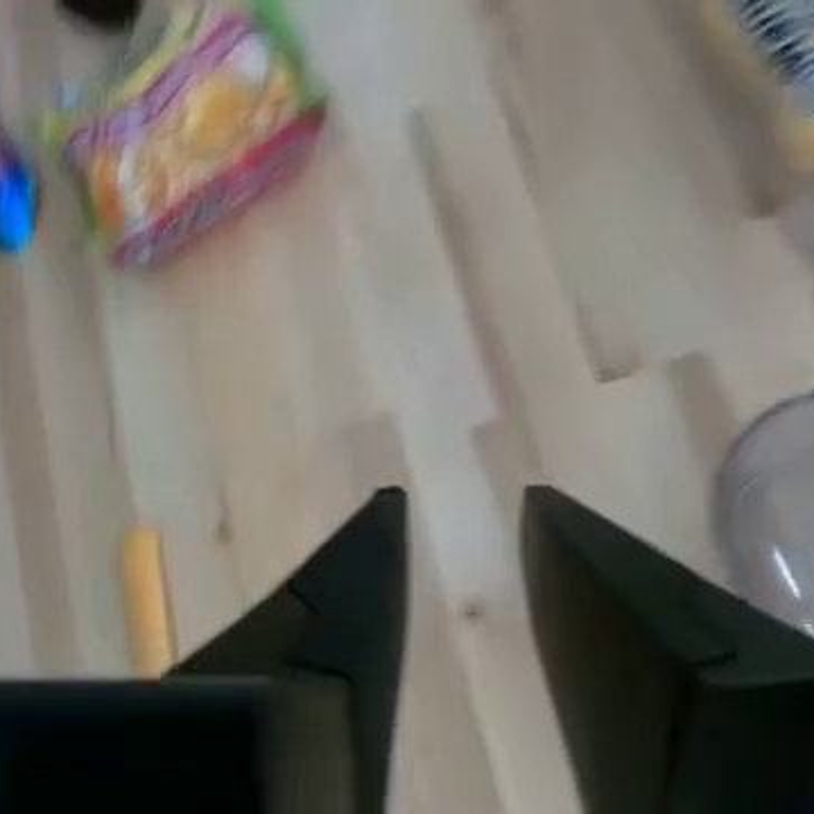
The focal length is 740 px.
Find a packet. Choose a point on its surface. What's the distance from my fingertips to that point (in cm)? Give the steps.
Where the fingertips would meet: at (482, 528), depth ≈ 10.9 cm
Packet: at (193, 102), depth ≈ 33.1 cm
Forward = object depth - fingertip depth = 33.1 - 10.9 = 22.2 cm
Right of the fingertips ≈ -10.8 cm
Down from the fingertips ≈ -15.3 cm
Total distance = sqrt(forward^2 + right^2 + down^2) = sqrt(22.2^2 + (-10.8)^2 + (-15.3)^2) = 29.0 cm
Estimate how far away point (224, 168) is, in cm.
33.1
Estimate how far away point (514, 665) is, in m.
0.29
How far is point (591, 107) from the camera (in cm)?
32.4
